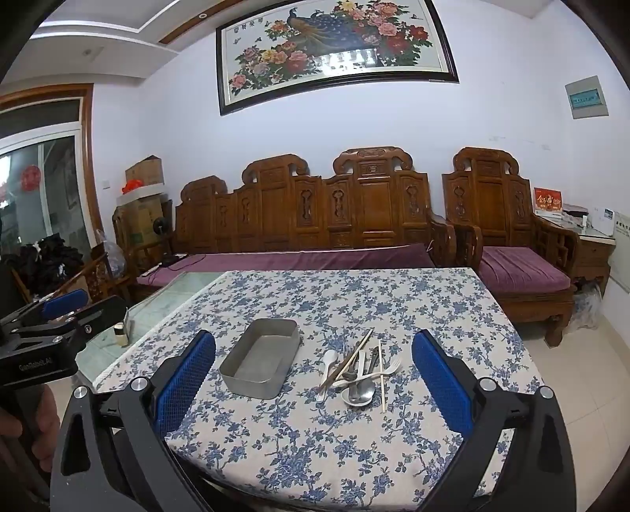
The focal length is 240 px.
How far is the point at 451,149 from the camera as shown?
1.265 m

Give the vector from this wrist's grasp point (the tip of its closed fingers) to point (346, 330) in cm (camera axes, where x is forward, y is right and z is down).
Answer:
(46.7, 8.2, 12.6)

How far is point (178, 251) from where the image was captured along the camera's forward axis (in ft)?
6.666

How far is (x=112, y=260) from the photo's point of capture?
4.925 ft

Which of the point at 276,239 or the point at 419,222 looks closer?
the point at 419,222

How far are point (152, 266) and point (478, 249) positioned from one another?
86.93 inches

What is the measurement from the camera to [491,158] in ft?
3.810

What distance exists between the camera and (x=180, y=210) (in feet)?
6.416

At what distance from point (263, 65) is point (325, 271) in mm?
1649

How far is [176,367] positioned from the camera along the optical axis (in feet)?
0.266

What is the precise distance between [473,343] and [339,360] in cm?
32.0

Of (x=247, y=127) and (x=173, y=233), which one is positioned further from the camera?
(x=173, y=233)

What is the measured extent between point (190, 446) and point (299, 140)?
172.3cm

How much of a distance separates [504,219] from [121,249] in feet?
9.744

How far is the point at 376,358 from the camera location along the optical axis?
0.485 meters

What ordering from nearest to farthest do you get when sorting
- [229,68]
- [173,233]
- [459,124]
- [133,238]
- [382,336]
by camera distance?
[382,336] → [459,124] → [229,68] → [133,238] → [173,233]

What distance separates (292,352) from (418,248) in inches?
43.73

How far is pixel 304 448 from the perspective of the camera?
1.004 feet

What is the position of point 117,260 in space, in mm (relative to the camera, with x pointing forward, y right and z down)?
(1537, -1640, -41)

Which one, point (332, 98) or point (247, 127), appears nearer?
point (332, 98)

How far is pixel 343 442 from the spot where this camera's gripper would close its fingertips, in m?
0.307

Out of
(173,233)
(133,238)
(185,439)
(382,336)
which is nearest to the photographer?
(185,439)

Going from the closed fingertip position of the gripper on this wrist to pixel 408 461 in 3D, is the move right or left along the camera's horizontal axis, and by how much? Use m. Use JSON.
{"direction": "right", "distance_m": 0.140}

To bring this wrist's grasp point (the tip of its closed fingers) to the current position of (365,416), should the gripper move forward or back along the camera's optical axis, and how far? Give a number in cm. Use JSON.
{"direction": "forward", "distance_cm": 22.1}

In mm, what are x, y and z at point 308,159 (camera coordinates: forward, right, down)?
(1571, -38, -734)

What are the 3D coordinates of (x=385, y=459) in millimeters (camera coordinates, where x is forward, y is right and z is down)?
(265, 107, 290)

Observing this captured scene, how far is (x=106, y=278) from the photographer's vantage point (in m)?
1.214
